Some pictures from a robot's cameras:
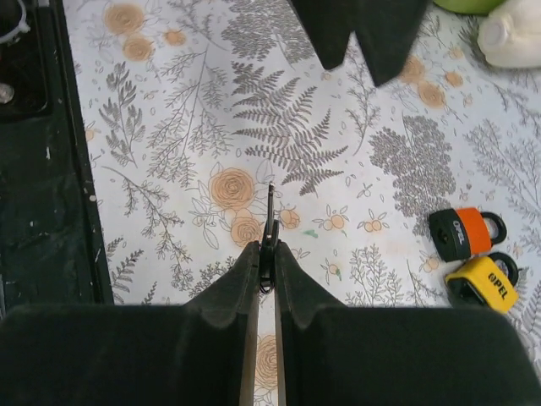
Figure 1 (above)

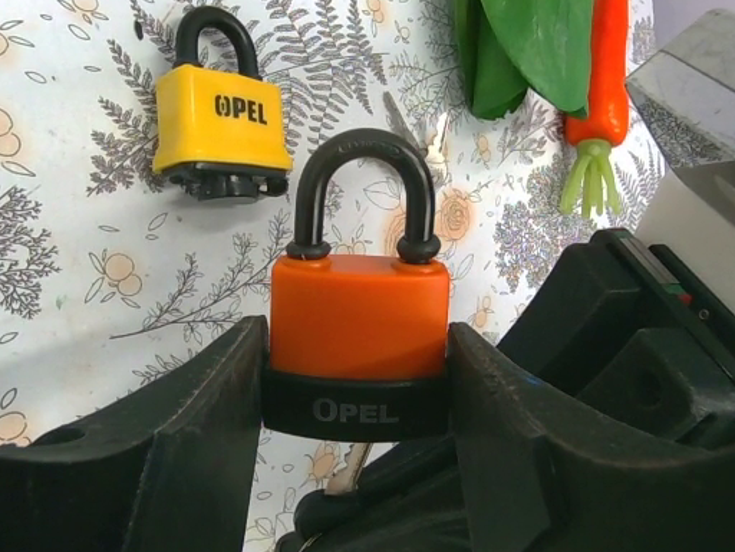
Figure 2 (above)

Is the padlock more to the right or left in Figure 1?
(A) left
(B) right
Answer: B
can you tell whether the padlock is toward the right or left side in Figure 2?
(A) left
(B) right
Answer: A
